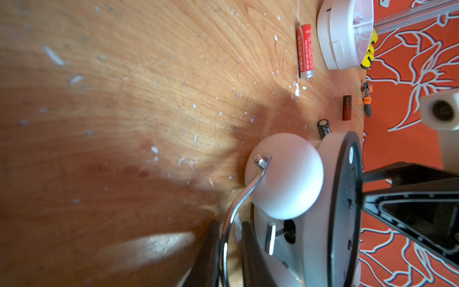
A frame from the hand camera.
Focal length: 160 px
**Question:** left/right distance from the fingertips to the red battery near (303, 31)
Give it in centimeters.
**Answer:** Best guess: 7.2 cm right.

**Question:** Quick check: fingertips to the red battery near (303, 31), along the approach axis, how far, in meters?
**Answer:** Close to 0.128 m.

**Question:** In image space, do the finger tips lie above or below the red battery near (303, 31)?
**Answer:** In the camera image, the finger tips are below the red battery near (303, 31).

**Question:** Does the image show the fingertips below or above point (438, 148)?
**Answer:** In the image, the fingertips are below point (438, 148).

